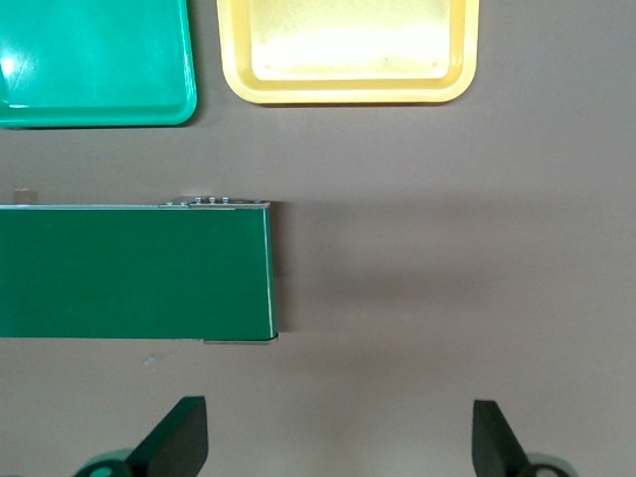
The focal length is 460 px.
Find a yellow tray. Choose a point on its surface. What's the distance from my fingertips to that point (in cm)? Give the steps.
Where the fingertips would meet: at (344, 410), depth ≈ 16.4 cm
Yellow tray: at (315, 32), depth ≈ 48.7 cm
Ahead = object depth − fingertip depth = 48.7 − 16.4 = 32.3 cm
Right of the fingertips ≈ -5.2 cm
Down from the fingertips ≈ -29.0 cm
Distance = √(ahead² + right² + down²) = √(32.3² + (-5.2)² + (-29.0)²) = 43.7 cm
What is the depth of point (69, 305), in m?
0.499
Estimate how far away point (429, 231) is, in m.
0.544
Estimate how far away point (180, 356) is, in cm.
59.4
